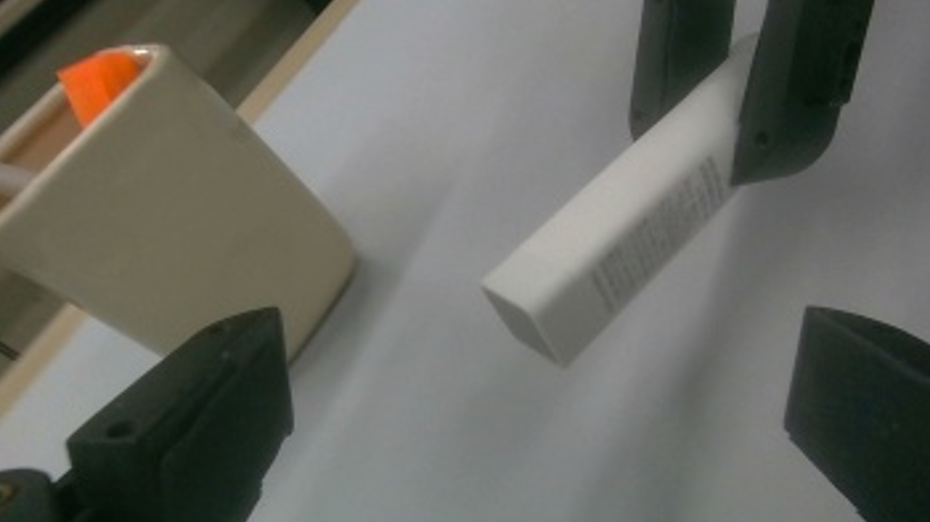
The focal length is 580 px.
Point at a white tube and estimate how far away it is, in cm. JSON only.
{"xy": [589, 258], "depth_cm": 11.0}
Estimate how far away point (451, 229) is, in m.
0.236
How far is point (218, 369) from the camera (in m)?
0.074
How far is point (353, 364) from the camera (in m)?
0.216
